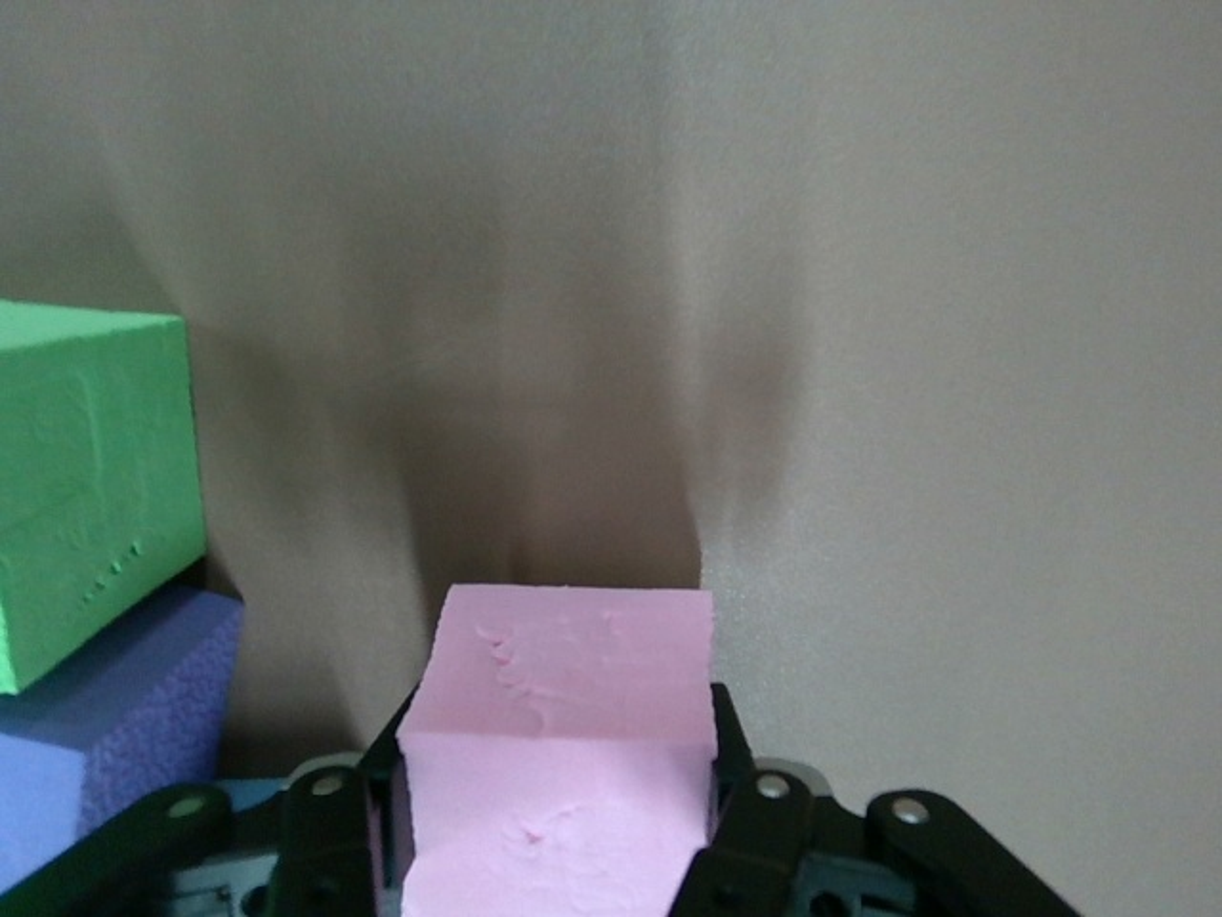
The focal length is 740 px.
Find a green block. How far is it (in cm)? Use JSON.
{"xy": [100, 467], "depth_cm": 14.8}
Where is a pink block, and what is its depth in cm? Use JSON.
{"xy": [558, 736], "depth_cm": 12.6}
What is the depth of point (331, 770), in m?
0.122
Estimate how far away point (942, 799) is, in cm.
10.8
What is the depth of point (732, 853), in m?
0.094
